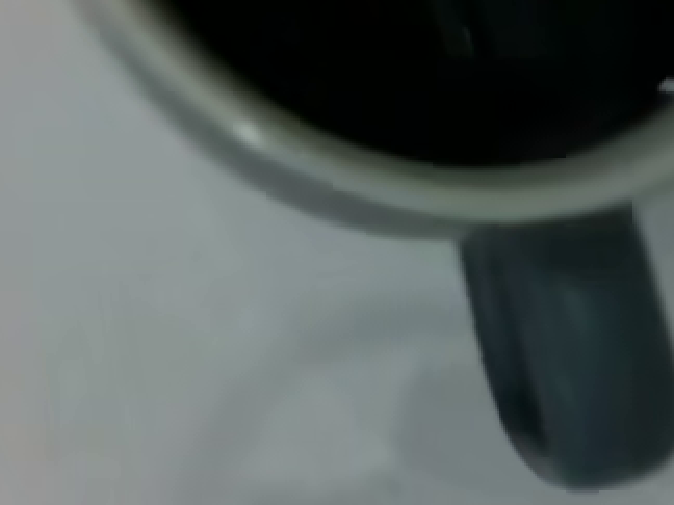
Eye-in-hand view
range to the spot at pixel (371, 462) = 221 millimetres
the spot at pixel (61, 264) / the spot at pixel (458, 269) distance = 67 millimetres
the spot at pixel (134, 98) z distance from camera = 212 millimetres
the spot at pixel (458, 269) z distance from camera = 217 millimetres
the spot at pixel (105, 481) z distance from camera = 220 millimetres
